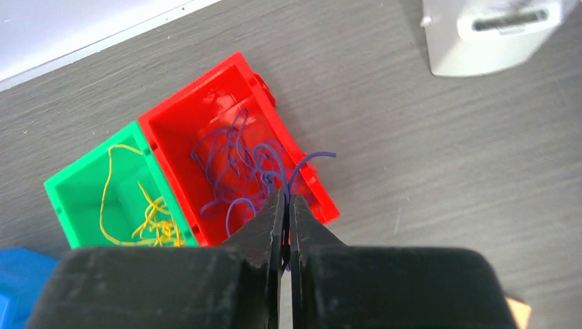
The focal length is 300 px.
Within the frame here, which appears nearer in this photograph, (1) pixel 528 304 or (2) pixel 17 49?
(1) pixel 528 304

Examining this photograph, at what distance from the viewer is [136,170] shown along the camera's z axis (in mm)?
359

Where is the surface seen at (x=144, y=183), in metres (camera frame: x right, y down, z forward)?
(-0.182, 0.022, 0.363)

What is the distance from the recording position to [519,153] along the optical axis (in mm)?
296

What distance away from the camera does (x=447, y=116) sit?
0.311 m

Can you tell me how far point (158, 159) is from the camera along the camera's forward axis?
0.277m

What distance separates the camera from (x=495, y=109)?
0.994 ft

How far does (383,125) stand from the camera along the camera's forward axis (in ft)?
1.055

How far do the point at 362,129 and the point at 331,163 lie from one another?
49mm

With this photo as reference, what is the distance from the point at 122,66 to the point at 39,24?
0.097 meters

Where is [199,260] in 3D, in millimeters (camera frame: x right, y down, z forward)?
(-11, 11, 33)

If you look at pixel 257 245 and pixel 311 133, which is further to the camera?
pixel 311 133

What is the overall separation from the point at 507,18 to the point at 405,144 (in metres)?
0.137

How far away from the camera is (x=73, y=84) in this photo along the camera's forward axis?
0.399 metres

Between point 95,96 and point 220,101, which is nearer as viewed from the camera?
point 220,101

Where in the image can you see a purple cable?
(299, 165)

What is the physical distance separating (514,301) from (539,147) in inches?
5.98

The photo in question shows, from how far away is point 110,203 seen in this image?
343mm
